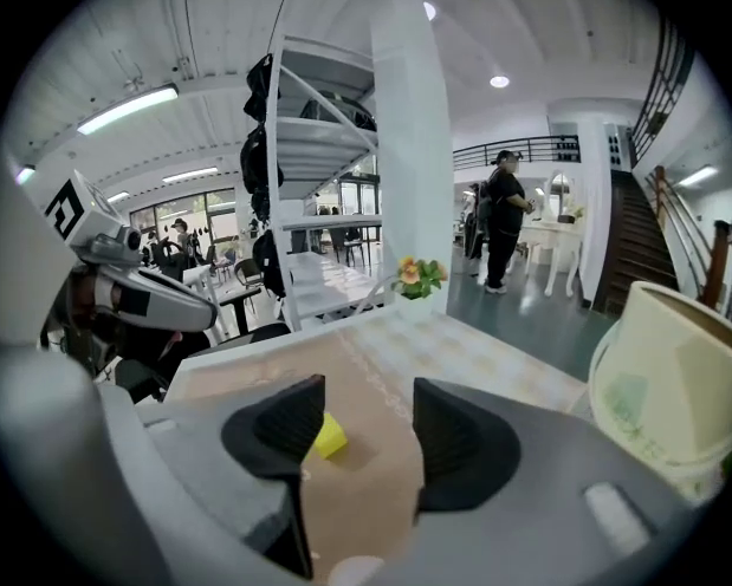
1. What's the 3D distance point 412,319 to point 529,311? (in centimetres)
172.9
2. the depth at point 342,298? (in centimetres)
95.1
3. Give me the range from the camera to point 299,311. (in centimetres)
81.4
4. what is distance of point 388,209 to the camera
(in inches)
27.5
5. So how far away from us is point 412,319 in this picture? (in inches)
15.3
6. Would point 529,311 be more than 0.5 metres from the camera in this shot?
Yes
